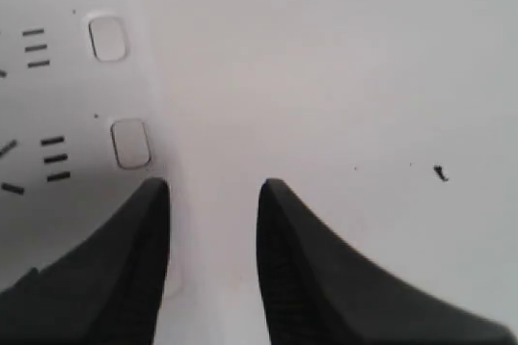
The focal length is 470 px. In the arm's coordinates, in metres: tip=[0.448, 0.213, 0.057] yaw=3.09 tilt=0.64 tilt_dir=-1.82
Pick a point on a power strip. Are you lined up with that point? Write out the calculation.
Power strip: at (60, 133)
Going straight down, the gripper lands at: (188, 235)
Offset right in the image ≈ -0.048 m
Offset up in the image ≈ 0.034 m
Image right, in the arm's axes = (cos(yaw), sin(yaw)) = (cos(3.09), sin(3.09)) = (-0.999, 0.052)
Image up, in the arm's axes = (-sin(yaw), cos(yaw)) = (-0.052, -0.999)
Move = offset right * image right + offset up * image up = -0.048 * (-0.999, 0.052) + 0.034 * (-0.052, -0.999) = (0.046, -0.036) m
Target = tip + move = (0.448, 0.213) + (0.046, -0.036) = (0.494, 0.177) m
Length of the move = sqrt(0.046^2 + (-0.036)^2) = 0.058 m
Lined up (within 0.02 m)? 0.058 >= 0.02, so no
